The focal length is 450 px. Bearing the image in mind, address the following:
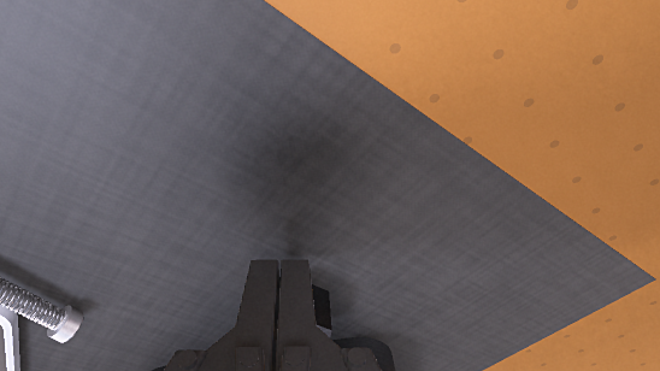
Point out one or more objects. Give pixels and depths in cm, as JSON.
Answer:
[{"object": "bolt", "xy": [9, 295], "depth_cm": 15.0}]

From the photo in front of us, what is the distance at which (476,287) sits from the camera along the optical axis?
0.18m

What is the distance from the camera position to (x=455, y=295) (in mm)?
179

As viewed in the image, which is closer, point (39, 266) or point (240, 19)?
point (240, 19)

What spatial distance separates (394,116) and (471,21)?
0.097 feet

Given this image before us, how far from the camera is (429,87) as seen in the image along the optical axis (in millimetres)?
118

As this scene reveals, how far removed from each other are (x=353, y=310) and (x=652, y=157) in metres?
0.11

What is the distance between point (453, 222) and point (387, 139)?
4.3cm

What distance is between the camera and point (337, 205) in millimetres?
143

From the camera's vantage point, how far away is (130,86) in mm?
112

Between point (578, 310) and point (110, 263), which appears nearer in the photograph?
point (110, 263)

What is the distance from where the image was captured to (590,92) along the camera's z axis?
0.401 feet

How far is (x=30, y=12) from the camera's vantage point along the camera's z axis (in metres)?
0.10

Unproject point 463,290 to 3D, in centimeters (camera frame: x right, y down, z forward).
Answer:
(5.2, 4.1, 17.7)

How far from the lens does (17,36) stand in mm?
102

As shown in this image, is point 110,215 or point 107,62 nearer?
point 107,62

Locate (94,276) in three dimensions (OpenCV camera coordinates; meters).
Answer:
(-0.084, 0.032, 0.159)

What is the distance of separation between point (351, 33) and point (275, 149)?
0.126 feet
